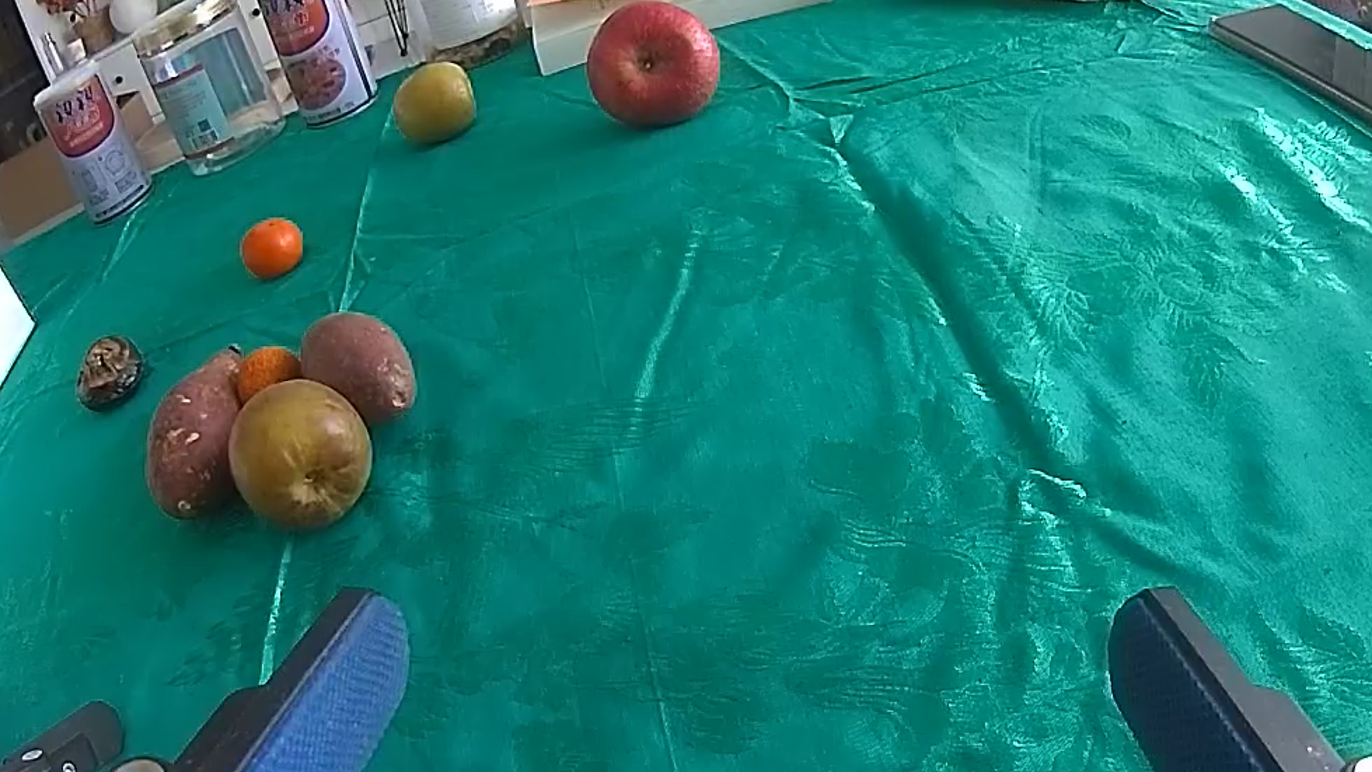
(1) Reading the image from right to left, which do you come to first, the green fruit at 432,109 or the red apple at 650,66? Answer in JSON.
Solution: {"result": "the red apple"}
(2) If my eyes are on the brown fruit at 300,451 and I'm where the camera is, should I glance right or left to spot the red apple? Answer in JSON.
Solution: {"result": "right"}
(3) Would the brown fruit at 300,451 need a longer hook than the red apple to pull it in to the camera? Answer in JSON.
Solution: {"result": "no"}
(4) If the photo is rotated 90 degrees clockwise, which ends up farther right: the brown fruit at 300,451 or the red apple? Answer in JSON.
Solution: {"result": "the red apple"}
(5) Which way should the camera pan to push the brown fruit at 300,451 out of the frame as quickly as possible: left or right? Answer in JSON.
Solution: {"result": "right"}
